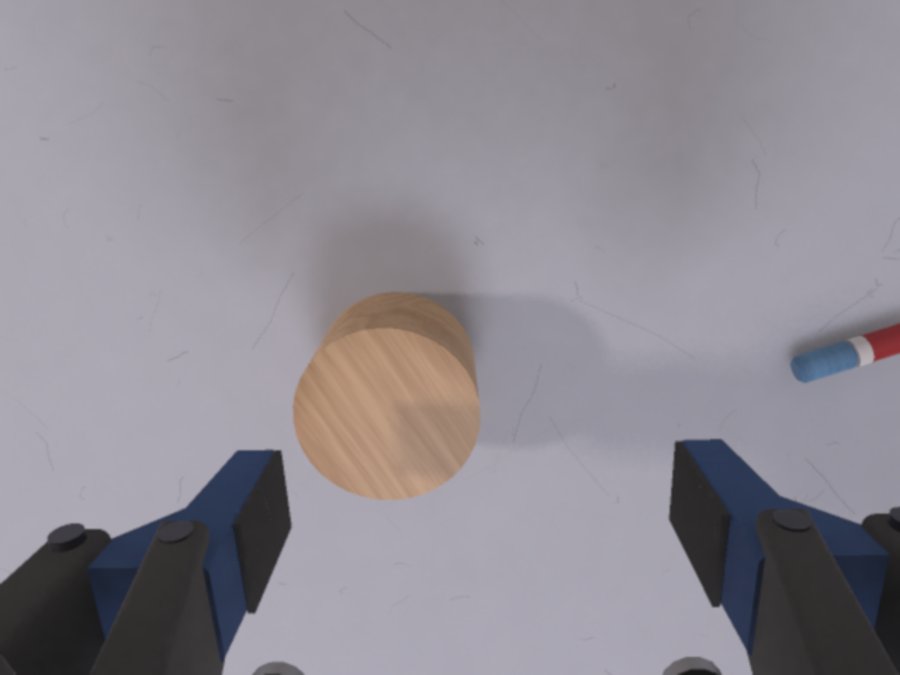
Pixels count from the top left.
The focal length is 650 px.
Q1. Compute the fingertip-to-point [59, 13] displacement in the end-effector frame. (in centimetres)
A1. left 9.3, up 8.4 and forward 5.6

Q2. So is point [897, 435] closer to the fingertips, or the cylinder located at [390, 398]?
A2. cylinder located at [390, 398]

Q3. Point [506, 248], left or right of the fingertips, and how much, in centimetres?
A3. right 0.8

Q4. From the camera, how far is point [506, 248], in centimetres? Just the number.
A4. 16.1

